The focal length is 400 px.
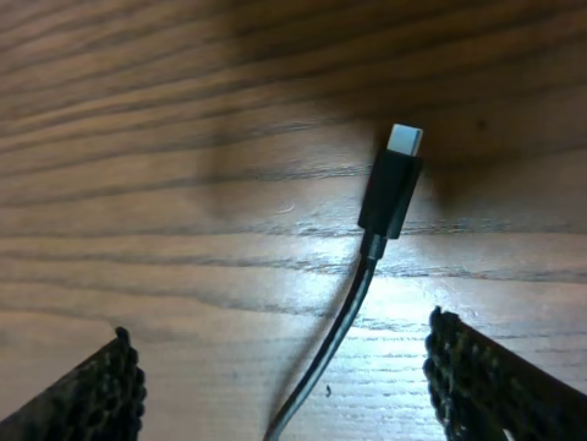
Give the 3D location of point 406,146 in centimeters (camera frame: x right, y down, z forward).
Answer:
(2.9, -1.9, 10.3)

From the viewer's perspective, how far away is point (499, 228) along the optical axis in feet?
0.365

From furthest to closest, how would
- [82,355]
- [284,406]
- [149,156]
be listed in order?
[82,355], [284,406], [149,156]

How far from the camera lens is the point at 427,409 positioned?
14.0 cm

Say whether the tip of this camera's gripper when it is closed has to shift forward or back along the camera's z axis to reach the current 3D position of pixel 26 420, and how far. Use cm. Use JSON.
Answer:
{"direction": "back", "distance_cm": 3.4}

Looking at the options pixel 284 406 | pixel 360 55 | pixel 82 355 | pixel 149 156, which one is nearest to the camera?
pixel 360 55

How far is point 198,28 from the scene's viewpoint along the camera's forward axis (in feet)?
0.352

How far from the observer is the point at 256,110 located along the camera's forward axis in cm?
11.3

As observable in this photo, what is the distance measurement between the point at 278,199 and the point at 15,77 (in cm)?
9.6

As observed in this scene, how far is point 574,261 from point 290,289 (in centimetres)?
8.1

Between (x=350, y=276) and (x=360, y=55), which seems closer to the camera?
(x=360, y=55)

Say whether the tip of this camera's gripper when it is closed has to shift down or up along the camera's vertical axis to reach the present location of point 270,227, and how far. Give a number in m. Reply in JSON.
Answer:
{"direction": "up", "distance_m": 0.032}

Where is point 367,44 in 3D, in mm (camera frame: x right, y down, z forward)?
(19, -44, 101)

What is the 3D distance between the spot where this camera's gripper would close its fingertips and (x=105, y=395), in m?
0.037

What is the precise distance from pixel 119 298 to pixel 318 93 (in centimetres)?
10.8

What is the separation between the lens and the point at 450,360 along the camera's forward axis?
0.082m

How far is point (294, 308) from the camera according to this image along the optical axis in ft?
0.443

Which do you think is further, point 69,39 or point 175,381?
point 175,381

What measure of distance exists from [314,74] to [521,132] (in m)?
0.054

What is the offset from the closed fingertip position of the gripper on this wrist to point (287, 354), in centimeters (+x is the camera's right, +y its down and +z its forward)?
(0.3, 1.4, 4.9)

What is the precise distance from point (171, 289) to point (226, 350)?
0.103ft

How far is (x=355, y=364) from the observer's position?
139 mm

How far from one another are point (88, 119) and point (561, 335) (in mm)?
159

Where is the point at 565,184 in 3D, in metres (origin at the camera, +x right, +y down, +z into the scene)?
(0.069, -0.009, 0.104)

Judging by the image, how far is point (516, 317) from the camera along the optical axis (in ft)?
0.394

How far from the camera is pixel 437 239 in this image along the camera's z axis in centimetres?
11.6

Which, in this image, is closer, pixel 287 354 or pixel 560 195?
pixel 560 195
